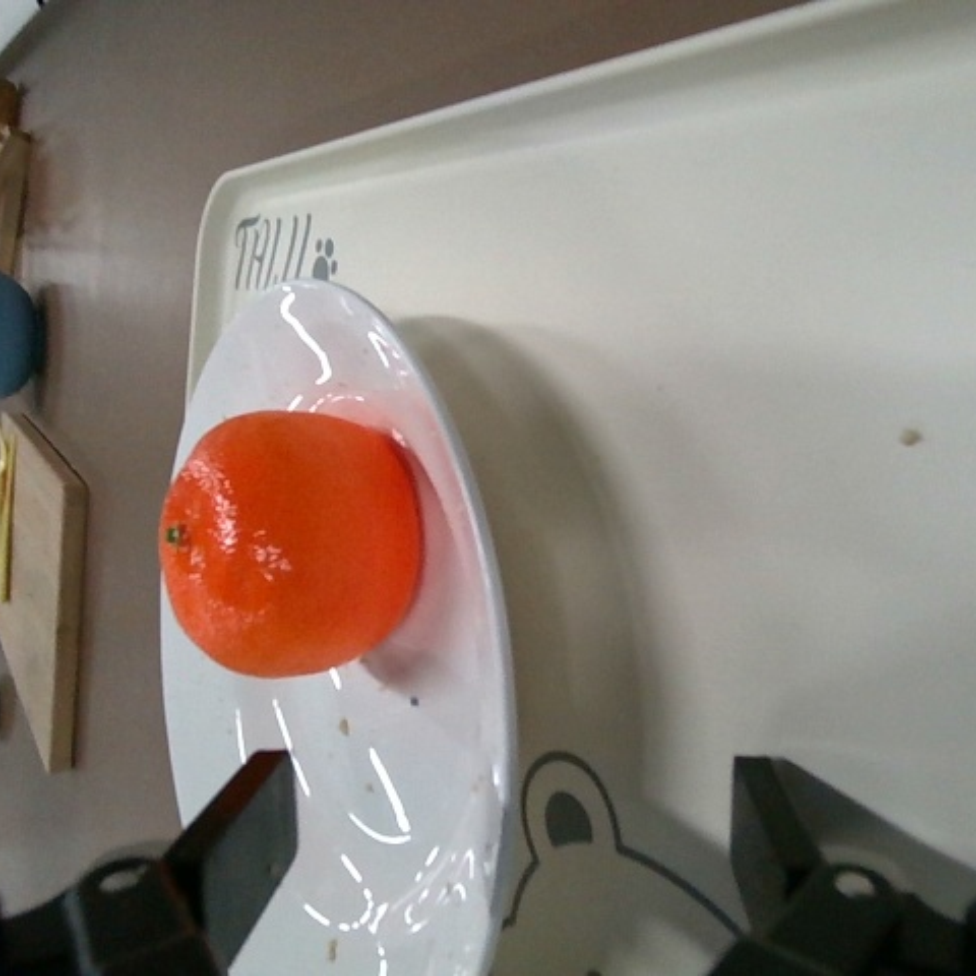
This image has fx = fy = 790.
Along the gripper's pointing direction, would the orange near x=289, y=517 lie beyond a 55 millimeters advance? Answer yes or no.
No.
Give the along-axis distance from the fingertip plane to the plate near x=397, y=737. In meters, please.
0.061 meters.
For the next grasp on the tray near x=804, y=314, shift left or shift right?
Right.
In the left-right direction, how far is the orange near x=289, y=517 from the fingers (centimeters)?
Left: 5.5 centimeters.
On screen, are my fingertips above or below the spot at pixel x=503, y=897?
Above.
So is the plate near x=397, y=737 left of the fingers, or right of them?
Left.
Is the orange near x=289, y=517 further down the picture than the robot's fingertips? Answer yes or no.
No.
